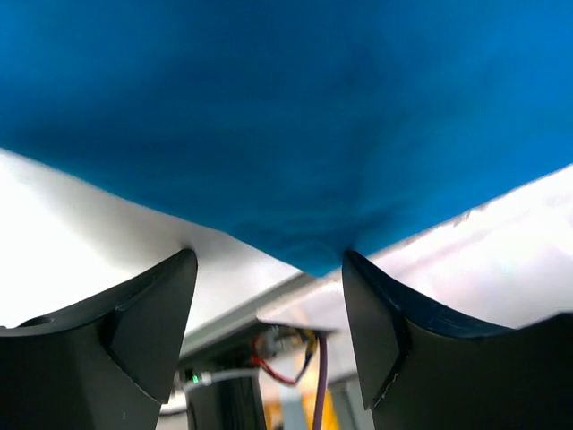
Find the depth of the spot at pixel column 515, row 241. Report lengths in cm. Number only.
20
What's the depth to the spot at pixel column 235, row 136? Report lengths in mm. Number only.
87
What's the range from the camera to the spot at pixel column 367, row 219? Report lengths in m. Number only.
0.13
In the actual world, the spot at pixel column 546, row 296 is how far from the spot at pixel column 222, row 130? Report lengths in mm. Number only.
368
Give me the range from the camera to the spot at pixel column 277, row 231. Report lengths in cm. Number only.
13
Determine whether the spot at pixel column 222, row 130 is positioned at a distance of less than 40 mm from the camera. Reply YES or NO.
NO
